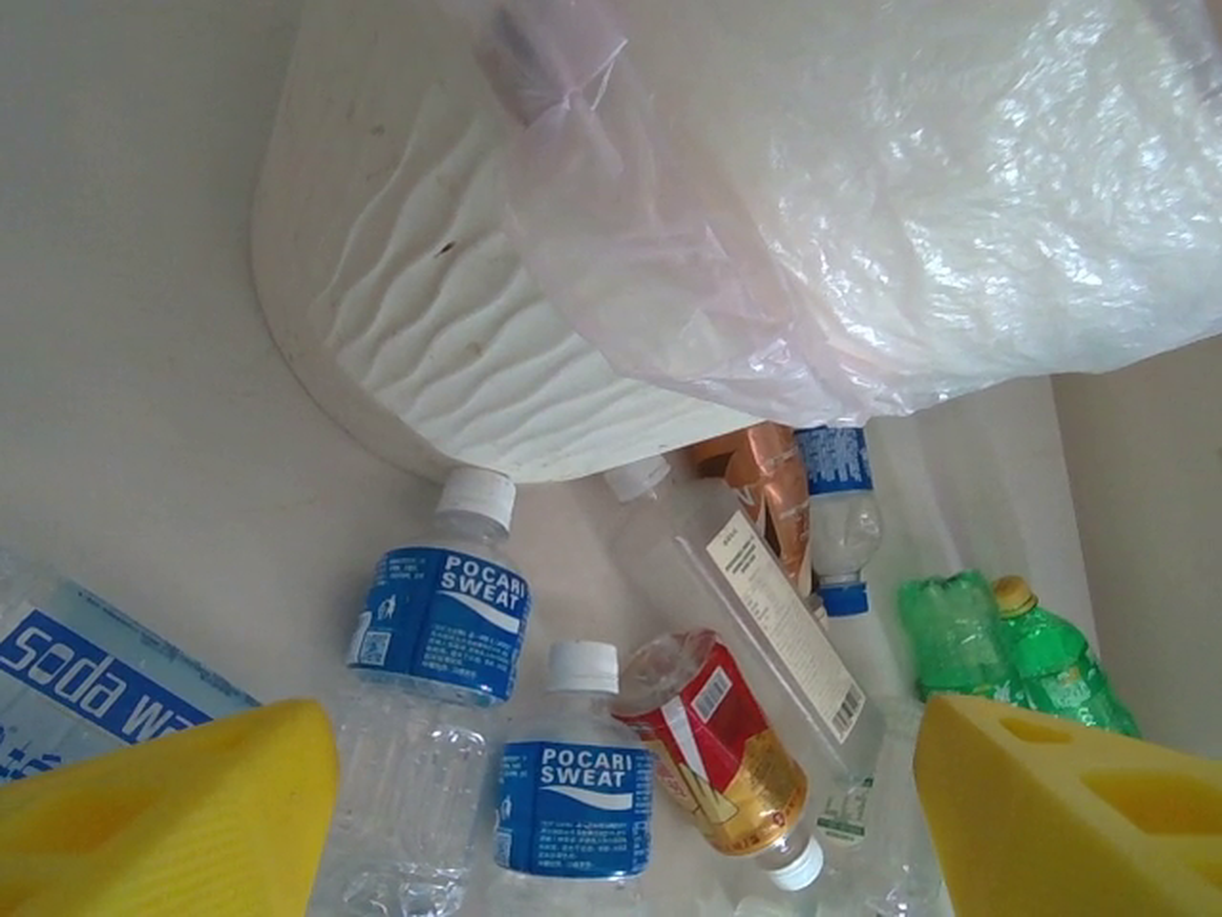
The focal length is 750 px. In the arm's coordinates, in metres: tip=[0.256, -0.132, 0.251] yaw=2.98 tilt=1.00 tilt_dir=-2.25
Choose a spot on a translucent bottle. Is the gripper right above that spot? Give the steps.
Translucent bottle: at (440, 639)
Spot straight below the gripper: (227, 743)
Error right in the image ~ 0.052 m
Error up in the image ~ 0.035 m
Image right, in the arm's axes = (cos(yaw), sin(yaw)) = (cos(2.98), sin(2.98)) = (-0.987, 0.161)
Image up, in the arm's axes = (-sin(yaw), cos(yaw)) = (-0.161, -0.987)
Move = error right * image right + error up * image up = 0.052 * (-0.987, 0.161) + 0.035 * (-0.161, -0.987) = (-0.057, -0.026) m
Target = tip + move = (0.256, -0.132) + (-0.057, -0.026) = (0.199, -0.158) m
Distance to move = sqrt((-0.057)**2 + (-0.026)**2) = 0.063 m
Lined up (within 0.02 m)? 0.063 >= 0.02, so no
